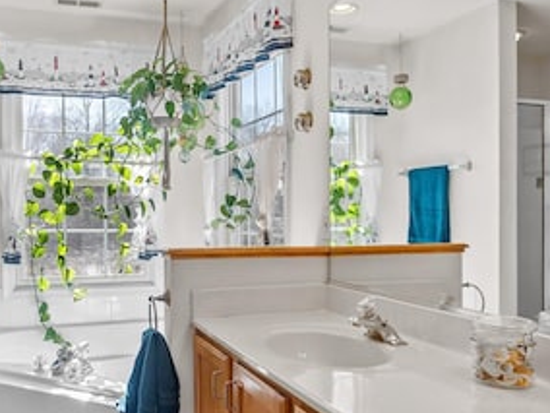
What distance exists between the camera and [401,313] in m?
1.82

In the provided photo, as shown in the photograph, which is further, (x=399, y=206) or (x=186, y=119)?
(x=186, y=119)

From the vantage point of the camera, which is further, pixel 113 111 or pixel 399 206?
pixel 113 111

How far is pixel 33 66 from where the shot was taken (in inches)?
130

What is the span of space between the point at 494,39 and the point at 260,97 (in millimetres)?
1568

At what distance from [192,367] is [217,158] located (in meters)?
1.68

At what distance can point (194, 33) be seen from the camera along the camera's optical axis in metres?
3.78

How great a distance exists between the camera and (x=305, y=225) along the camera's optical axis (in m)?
2.51

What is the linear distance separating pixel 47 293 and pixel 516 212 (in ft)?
9.28

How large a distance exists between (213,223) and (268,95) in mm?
882

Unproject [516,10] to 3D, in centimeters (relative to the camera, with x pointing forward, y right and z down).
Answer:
(147, 59, -49)

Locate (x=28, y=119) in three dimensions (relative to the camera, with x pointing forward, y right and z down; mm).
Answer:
(3373, -1627, -574)

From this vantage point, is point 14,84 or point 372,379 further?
point 14,84

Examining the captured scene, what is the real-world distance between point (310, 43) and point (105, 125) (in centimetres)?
172

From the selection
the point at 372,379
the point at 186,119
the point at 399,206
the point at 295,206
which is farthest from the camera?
the point at 186,119

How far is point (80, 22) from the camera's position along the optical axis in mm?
3474

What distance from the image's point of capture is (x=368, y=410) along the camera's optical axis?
3.56ft

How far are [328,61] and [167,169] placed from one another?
4.15 ft

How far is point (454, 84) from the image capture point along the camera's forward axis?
1672mm

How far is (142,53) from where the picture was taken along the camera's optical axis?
3601 millimetres

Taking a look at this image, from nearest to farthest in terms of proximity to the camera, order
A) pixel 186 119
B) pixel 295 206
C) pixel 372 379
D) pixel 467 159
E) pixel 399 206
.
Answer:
pixel 372 379
pixel 467 159
pixel 399 206
pixel 295 206
pixel 186 119

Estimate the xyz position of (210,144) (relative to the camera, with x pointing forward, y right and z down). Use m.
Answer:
(3.24, -0.40, -0.37)

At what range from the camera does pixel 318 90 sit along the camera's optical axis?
2.39 metres
